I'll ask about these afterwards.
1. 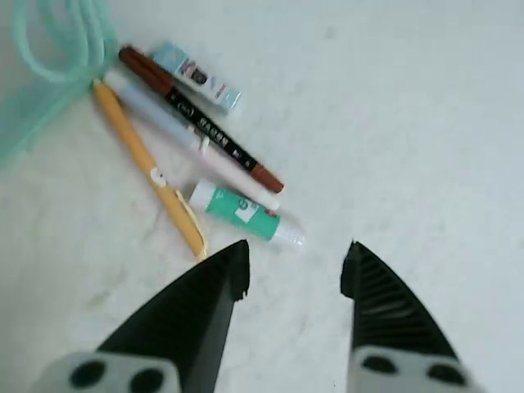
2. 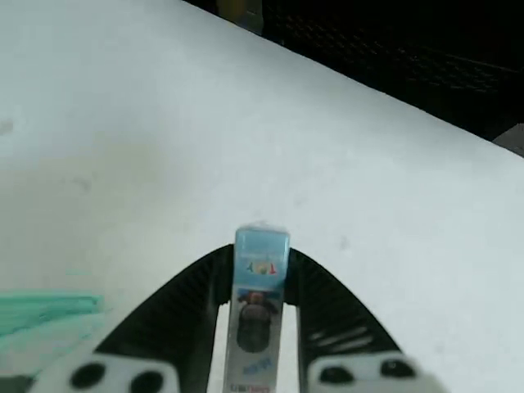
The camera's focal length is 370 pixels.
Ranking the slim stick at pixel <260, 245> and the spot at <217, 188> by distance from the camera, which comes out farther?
the spot at <217, 188>
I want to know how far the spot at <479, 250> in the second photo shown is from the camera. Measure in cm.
33 cm
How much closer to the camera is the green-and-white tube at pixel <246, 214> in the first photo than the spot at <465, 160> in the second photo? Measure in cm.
10 cm
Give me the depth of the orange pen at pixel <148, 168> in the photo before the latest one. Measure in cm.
25 cm
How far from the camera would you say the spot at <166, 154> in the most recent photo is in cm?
32 cm
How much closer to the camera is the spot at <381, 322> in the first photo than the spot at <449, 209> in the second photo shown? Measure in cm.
25 cm
